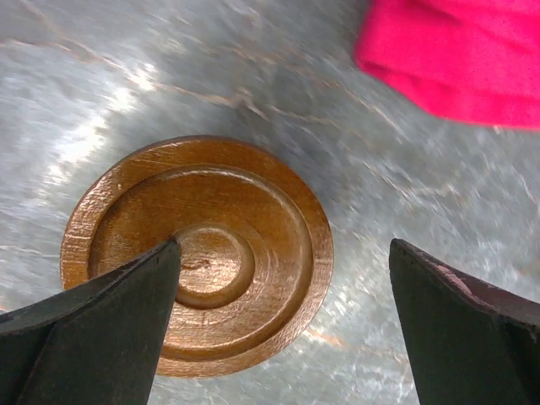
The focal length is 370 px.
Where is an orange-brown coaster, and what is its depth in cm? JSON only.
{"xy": [200, 190], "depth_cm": 14.2}
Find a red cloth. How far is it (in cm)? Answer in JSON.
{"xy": [526, 63], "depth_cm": 15.3}
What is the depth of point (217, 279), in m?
0.15
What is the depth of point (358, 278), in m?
0.18
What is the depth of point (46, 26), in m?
0.12
